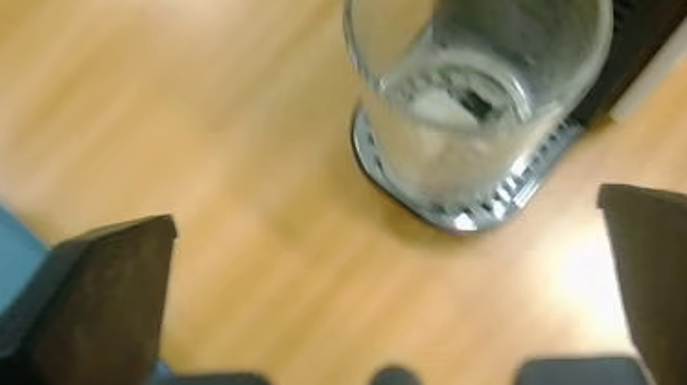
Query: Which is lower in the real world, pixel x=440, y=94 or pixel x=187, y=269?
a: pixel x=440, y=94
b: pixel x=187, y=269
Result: b
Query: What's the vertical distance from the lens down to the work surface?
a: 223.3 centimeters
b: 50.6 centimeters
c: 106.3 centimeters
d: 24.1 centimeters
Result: d
